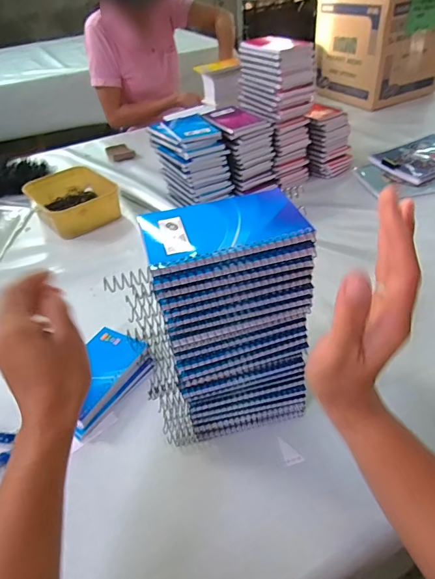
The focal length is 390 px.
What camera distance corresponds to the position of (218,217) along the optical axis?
32.5cm

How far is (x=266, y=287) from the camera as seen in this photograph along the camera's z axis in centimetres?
32.2

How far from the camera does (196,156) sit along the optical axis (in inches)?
29.07

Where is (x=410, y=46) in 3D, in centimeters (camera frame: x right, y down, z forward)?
(59.0, -74.3, 118.0)

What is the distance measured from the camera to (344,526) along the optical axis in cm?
37.1

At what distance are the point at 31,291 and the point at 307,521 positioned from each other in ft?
1.10

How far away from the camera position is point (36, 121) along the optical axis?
2342 mm

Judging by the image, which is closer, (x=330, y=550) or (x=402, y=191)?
(x=330, y=550)

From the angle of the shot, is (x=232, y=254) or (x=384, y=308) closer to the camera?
(x=384, y=308)

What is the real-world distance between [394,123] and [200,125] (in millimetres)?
720

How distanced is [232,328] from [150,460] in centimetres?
20.0

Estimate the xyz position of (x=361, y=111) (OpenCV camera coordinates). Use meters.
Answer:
(0.462, -0.573, 1.242)

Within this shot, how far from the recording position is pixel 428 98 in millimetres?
1314

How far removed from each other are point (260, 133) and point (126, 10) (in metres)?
0.81

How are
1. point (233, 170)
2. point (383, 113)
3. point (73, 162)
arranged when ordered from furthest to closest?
point (383, 113) > point (73, 162) > point (233, 170)

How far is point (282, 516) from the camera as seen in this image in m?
0.38

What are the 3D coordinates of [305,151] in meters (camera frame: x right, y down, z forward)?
(0.199, -0.312, 0.871)

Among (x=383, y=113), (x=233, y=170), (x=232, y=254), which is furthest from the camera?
(x=383, y=113)

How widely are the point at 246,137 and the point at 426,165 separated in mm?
443

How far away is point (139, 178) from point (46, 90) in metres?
1.72

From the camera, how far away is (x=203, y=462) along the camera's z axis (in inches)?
16.53

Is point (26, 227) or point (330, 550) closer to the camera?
point (330, 550)

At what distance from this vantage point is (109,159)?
1.08 m
